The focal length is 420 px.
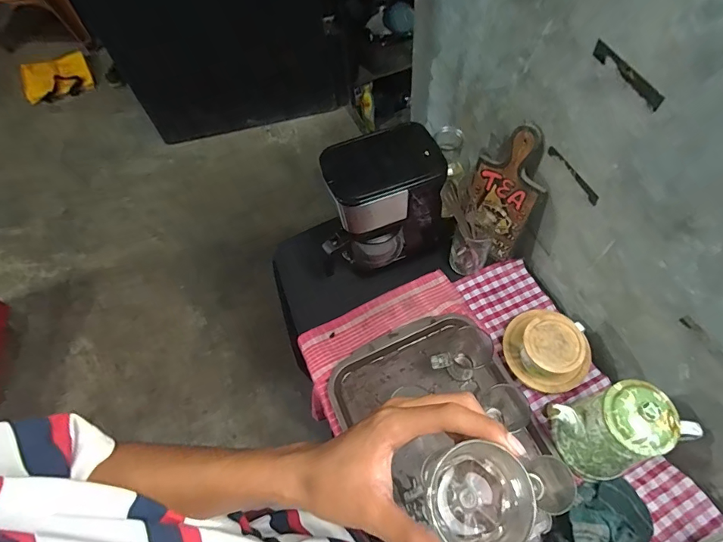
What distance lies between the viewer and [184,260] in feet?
6.10

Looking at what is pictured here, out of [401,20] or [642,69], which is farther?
[401,20]

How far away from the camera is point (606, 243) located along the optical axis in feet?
2.12

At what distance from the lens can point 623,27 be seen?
482 mm

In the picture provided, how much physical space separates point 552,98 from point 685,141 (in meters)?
0.23

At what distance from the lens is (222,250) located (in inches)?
78.17

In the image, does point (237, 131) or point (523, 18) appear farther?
point (237, 131)

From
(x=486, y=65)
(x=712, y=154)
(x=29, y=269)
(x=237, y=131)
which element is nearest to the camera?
(x=712, y=154)

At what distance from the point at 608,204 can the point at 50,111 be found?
2528 millimetres

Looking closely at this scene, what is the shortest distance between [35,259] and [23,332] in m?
0.31

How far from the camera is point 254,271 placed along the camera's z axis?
169.8cm

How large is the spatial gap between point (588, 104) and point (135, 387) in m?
1.57

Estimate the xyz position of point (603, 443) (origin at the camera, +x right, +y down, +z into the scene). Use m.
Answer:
(0.337, 0.241, 0.557)

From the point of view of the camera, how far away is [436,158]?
710mm

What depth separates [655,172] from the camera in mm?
510

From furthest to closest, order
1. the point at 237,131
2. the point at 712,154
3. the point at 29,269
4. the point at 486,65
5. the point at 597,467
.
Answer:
the point at 237,131, the point at 29,269, the point at 486,65, the point at 597,467, the point at 712,154

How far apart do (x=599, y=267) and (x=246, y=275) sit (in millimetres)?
1323

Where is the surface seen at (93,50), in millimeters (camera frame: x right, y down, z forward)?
(-1303, -1086, 2218)

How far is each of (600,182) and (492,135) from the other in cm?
28.9

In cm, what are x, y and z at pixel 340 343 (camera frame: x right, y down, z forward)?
(-3.7, 13.8, 81.9)

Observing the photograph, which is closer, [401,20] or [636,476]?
[636,476]

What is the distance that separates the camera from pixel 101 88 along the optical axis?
2.21 metres

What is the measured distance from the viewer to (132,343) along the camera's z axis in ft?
5.47
